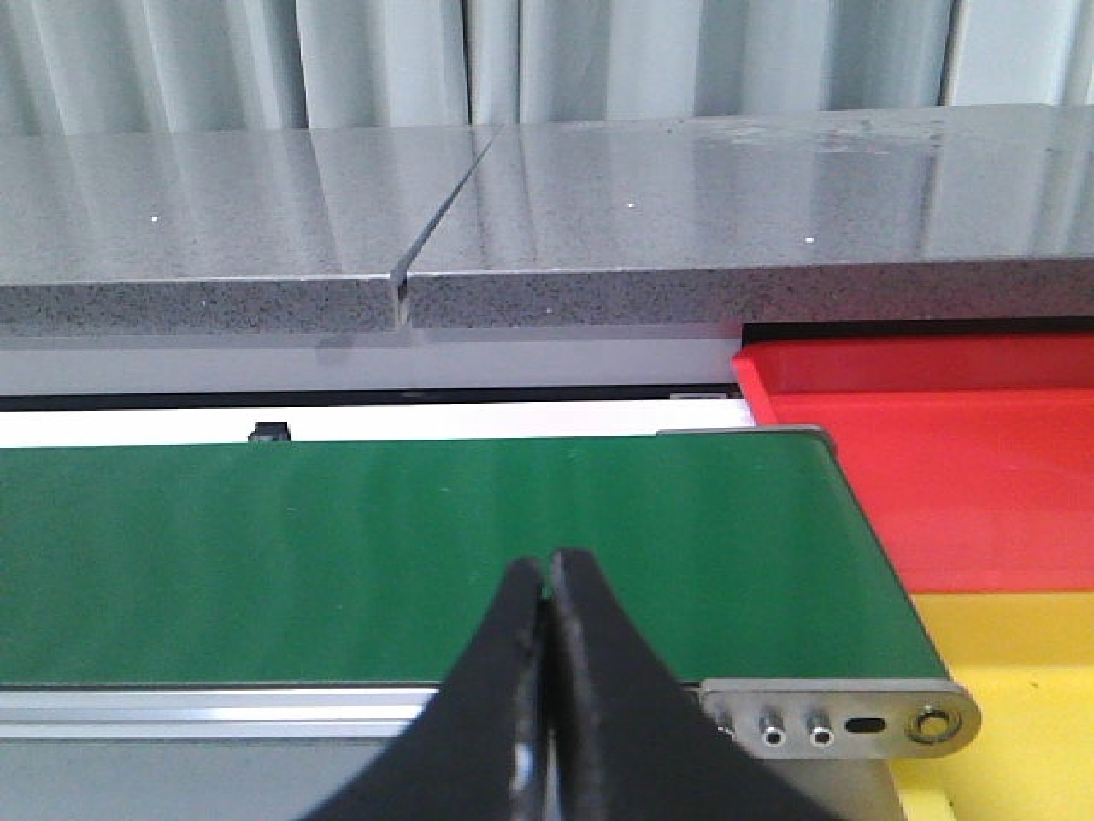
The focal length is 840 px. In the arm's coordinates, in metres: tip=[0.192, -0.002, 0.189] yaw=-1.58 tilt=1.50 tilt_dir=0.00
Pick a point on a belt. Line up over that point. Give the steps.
Belt: pixel (412, 548)
Going straight down, the gripper lands: below the picture
Error right in the picture ≈ -0.061 m
Error up in the picture ≈ 0.171 m
Picture right, in the arm's axes = (cos(yaw), sin(yaw)) = (cos(-1.58), sin(-1.58)) = (-0.009, -1.000)
Picture up, in the arm's axes = (-sin(yaw), cos(yaw)) = (1.000, -0.009)
Move = error right × picture right + error up × picture up = -0.061 × (-0.009, -1.000) + 0.171 × (1.000, -0.009) = (0.172, 0.059) m
Goal = tip + move = (0.192, -0.002) + (0.172, 0.059) = (0.364, 0.057) m
Distance to move = √(0.172² + 0.059²) = 0.182 m
Already lined up (within 0.02 m)? 0.182 ≥ 0.02, so no
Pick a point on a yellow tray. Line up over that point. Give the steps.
Yellow tray: pixel (1026, 657)
Going straight down, the gripper lands: below the picture
Error right in the picture ≈ 0.176 m
Error up in the picture ≈ 0.172 m
Picture right, in the arm's axes = (cos(yaw), sin(yaw)) = (cos(-1.58), sin(-1.58)) = (-0.009, -1.000)
Picture up, in the arm's axes = (-sin(yaw), cos(yaw)) = (1.000, -0.009)
Move = error right × picture right + error up × picture up = 0.176 × (-0.009, -1.000) + 0.172 × (1.000, -0.009) = (0.170, -0.178) m
Goal = tip + move = (0.192, -0.002) + (0.170, -0.178) = (0.362, -0.180) m
Distance to move = √(0.170² + (-0.178)²) = 0.246 m
Already lined up (within 0.02 m)? 0.246 ≥ 0.02, so no
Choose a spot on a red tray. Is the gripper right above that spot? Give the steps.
Red tray: pixel (958, 464)
Going straight down, the gripper lands: below the picture
Error right in the picture ≈ 0.217 m
Error up in the picture ≈ 0.327 m
Picture right, in the arm's axes = (cos(yaw), sin(yaw)) = (cos(-1.58), sin(-1.58)) = (-0.009, -1.000)
Picture up, in the arm's axes = (-sin(yaw), cos(yaw)) = (1.000, -0.009)
Move = error right × picture right + error up × picture up = 0.217 × (-0.009, -1.000) + 0.327 × (1.000, -0.009) = (0.325, -0.220) m
Goal = tip + move = (0.192, -0.002) + (0.325, -0.220) = (0.517, -0.222) m
Distance to move = √(0.325² + (-0.220)²) = 0.392 m
Lined up (within 0.02 m)? 0.392 ≥ 0.02, so no
